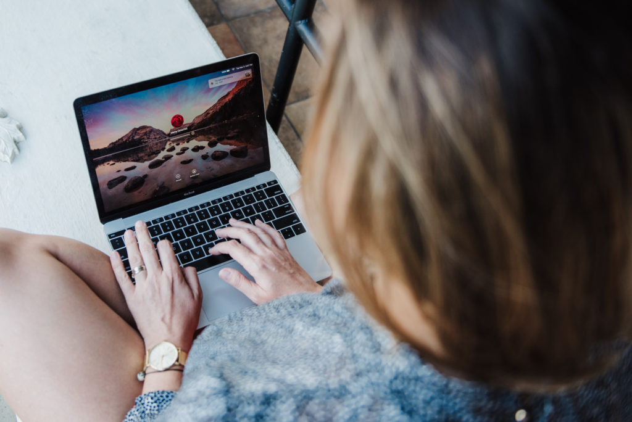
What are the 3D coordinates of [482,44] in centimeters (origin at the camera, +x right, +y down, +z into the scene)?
(10, -10, 28)

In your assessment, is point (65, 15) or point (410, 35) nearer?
point (410, 35)

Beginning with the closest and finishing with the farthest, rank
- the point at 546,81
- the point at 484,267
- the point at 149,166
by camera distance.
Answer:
the point at 546,81
the point at 484,267
the point at 149,166

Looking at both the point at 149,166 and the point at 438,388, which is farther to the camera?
the point at 149,166

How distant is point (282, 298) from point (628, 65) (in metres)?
0.46

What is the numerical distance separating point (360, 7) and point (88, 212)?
67 centimetres

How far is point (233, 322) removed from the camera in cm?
62

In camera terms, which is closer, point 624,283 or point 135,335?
point 624,283

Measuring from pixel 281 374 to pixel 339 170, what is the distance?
10.1 inches

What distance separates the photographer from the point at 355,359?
0.47m

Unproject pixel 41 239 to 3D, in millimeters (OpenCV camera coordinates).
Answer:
(-422, 44, 723)

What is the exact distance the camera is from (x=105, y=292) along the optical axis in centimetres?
74

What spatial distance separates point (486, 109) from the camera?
28cm

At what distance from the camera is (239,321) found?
2.06ft

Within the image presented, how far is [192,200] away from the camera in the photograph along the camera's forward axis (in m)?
0.85

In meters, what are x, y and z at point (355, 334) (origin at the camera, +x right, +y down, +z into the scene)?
(0.04, 0.13, 0.49)

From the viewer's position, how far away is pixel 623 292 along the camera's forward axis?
35 cm

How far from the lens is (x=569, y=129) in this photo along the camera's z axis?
0.92 feet

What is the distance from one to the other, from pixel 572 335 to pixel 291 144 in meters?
1.48

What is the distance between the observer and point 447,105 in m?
0.29

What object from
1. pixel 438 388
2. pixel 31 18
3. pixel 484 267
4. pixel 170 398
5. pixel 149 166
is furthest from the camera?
pixel 31 18

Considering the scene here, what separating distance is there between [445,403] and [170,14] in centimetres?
98

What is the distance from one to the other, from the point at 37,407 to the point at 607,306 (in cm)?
67
